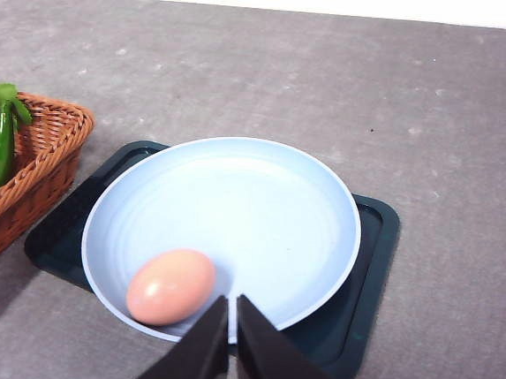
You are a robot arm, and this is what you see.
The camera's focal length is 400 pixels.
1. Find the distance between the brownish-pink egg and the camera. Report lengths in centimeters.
24.0 cm
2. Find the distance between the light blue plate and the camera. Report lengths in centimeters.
32.3 cm
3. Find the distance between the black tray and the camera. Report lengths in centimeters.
26.9 cm
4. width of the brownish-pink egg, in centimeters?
6.0 cm
